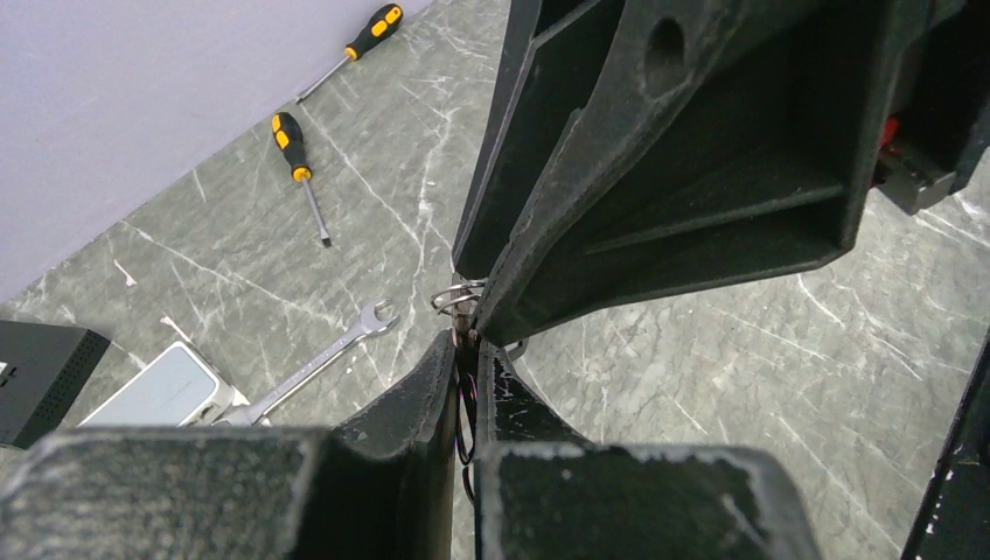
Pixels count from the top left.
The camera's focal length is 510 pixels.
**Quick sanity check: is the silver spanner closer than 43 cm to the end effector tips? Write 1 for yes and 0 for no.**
1

